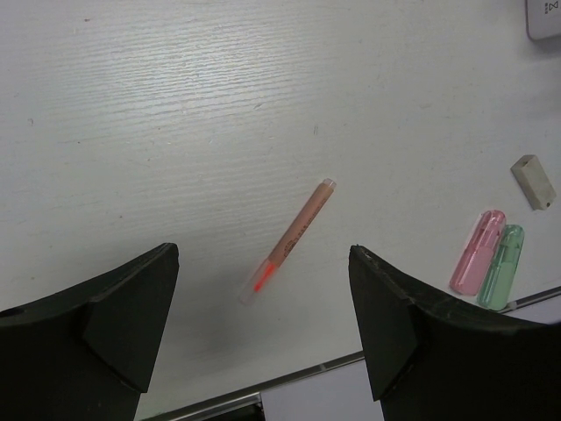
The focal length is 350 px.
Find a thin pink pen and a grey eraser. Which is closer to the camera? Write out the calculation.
Thin pink pen: at (294, 235), depth ~ 27.8 cm
Grey eraser: at (534, 181), depth ~ 32.5 cm
Depths: 27.8 < 32.5
Closer to the camera: thin pink pen
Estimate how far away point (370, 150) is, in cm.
28.7
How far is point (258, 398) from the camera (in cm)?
29.5
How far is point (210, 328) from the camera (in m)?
0.28
